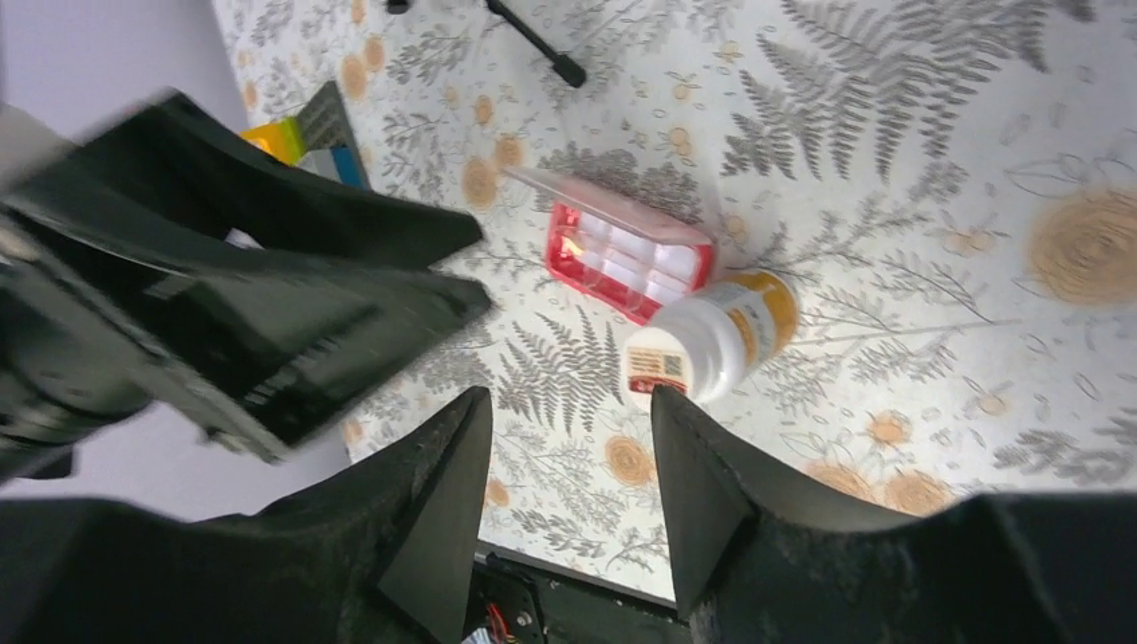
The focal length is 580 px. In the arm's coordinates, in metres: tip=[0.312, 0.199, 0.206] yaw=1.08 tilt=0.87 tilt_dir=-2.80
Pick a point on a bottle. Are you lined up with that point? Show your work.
Bottle: pixel (724, 329)
Going straight down, the gripper lands at: (837, 263)
Error right in the image ≈ -0.020 m
Error up in the image ≈ -0.018 m
Image right, in the arm's axes = (cos(yaw), sin(yaw)) = (cos(1.08), sin(1.08)) = (0.471, 0.882)
Image up, in the arm's axes = (-sin(yaw), cos(yaw)) = (-0.882, 0.471)
Move = error right * image right + error up * image up = -0.020 * (0.471, 0.882) + (-0.018) * (-0.882, 0.471) = (0.006, -0.026) m
Target = tip + move = (0.312, 0.199) + (0.006, -0.026) = (0.318, 0.173) m
Distance to move = sqrt(0.006^2 + (-0.026)^2) = 0.027 m
Lined up (within 0.02 m)? 0.027 >= 0.02, so no
